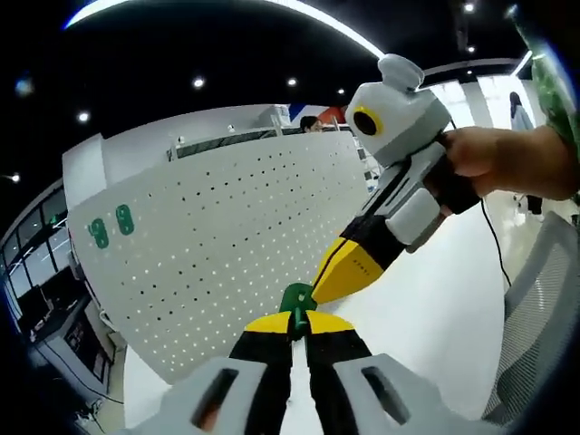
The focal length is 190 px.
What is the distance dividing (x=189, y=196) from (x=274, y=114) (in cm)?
286.3

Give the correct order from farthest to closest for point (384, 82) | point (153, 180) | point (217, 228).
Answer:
point (217, 228) → point (153, 180) → point (384, 82)

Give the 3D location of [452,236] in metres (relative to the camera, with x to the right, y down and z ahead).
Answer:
(0.476, 0.043, 0.432)

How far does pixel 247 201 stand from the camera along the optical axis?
1.081ft

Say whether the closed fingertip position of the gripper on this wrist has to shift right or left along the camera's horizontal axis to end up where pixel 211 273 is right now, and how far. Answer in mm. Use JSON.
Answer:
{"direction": "left", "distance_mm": 135}

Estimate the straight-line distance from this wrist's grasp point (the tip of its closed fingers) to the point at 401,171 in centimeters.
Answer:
12.4

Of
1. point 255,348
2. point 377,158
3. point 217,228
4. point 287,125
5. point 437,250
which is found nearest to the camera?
point 255,348

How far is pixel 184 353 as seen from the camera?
0.240m

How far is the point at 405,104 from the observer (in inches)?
3.69

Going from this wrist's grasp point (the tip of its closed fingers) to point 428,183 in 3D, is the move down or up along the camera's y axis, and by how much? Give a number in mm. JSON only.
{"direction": "up", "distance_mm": 72}

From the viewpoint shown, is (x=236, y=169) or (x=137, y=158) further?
(x=137, y=158)

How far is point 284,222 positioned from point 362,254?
0.286 metres

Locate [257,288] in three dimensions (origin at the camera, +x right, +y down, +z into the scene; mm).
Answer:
(-70, 125, 339)

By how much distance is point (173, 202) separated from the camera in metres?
0.250

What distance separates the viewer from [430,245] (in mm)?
447

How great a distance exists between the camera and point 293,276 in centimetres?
39.0

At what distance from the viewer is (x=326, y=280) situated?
4.18 inches

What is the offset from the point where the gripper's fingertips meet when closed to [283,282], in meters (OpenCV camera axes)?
(-0.021, 0.072, 0.251)

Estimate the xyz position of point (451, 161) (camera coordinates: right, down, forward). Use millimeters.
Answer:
(105, -40, 92)

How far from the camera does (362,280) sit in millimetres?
101

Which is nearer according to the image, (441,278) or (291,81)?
(441,278)

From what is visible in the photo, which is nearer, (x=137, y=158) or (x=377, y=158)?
(x=377, y=158)

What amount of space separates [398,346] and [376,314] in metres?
0.091

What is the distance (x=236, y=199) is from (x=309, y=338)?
0.919 ft

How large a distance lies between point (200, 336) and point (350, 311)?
293mm

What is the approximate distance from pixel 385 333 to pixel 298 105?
433.8 centimetres

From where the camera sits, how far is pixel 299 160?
40.2 centimetres
